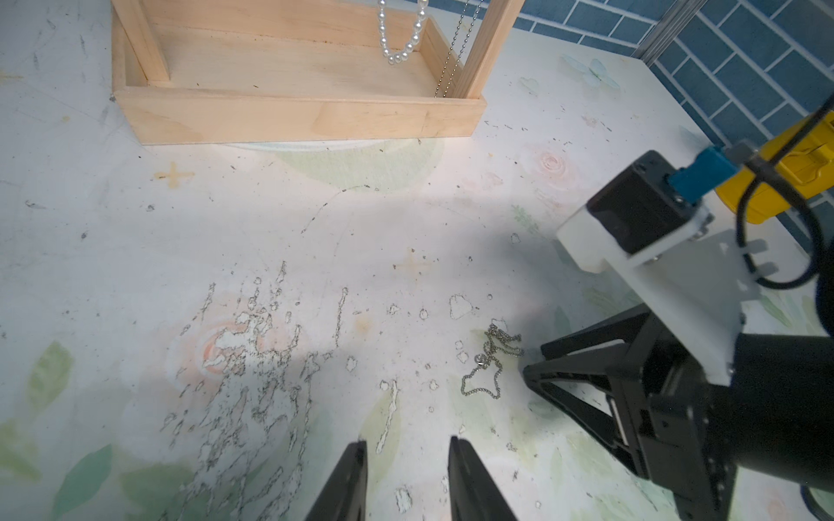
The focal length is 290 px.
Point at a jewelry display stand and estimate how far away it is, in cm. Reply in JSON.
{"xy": [230, 71], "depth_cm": 26.4}
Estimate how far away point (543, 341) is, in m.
0.237
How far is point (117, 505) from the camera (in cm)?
13.2
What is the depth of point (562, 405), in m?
0.194
